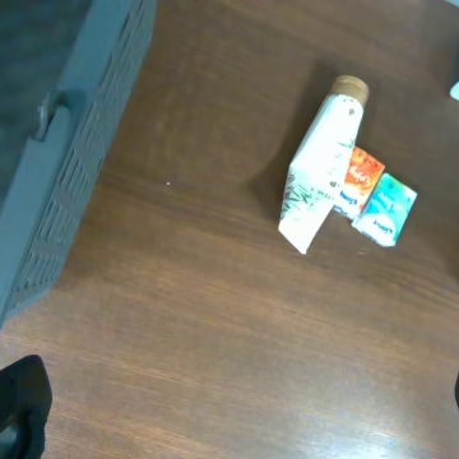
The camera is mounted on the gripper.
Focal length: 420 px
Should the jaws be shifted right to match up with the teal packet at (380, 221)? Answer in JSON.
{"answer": true}
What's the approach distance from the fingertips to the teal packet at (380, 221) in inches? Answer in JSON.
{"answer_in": 14.7}
